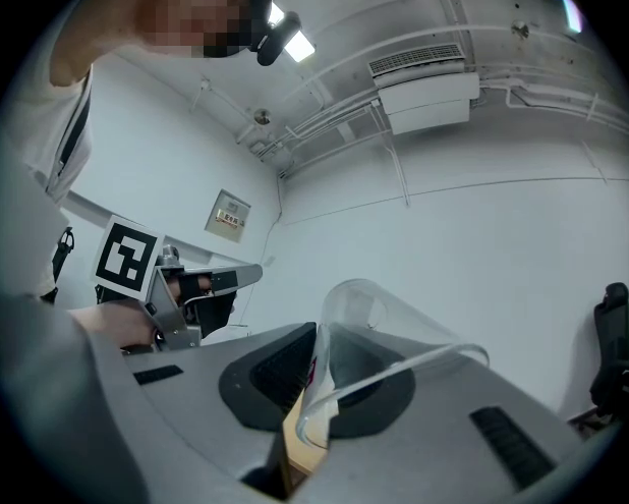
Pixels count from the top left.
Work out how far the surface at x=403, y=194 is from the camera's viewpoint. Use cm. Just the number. 126.9
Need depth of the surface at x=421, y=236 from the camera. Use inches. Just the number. 42.7
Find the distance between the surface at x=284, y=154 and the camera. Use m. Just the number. 2.047
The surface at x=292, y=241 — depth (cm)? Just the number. 197.3
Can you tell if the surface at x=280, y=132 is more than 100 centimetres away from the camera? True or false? true
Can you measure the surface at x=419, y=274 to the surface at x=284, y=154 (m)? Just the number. 2.302
